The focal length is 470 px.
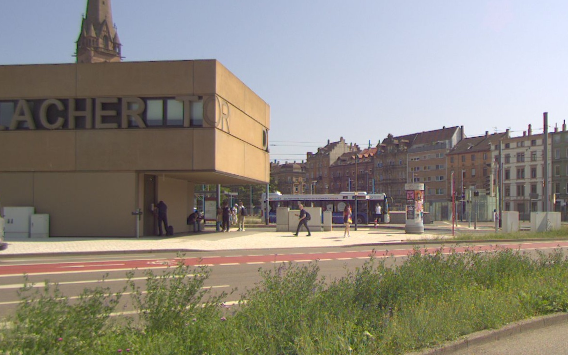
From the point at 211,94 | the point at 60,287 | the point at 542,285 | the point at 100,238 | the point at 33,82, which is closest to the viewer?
the point at 542,285

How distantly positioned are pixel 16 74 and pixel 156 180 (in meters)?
7.42

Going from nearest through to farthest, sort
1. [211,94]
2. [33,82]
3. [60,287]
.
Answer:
[60,287], [211,94], [33,82]

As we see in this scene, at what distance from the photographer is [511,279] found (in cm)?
658

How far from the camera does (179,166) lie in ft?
69.8

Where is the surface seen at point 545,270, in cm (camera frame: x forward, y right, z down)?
(684, 408, 139)

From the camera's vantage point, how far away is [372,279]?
587 centimetres

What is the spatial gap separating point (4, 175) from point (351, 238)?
15.8 meters

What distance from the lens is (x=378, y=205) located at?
139 feet

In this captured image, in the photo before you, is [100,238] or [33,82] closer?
[100,238]

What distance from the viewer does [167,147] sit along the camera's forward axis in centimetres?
2148

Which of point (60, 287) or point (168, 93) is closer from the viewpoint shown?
point (60, 287)

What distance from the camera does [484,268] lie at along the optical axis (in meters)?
7.22

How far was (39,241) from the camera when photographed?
17.5 meters

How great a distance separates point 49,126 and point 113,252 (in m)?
10.5

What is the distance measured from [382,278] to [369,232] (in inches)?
751

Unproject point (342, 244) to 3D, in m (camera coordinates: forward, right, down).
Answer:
(17.52, 2.24, 2.45)

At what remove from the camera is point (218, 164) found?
21763 millimetres

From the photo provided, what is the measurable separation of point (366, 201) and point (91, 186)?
86.2 ft

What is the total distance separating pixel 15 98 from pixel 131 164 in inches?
244

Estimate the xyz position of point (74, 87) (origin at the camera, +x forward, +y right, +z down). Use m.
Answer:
(22.59, -9.12, -3.78)

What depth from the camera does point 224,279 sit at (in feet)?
31.8

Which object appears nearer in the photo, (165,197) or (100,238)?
(100,238)
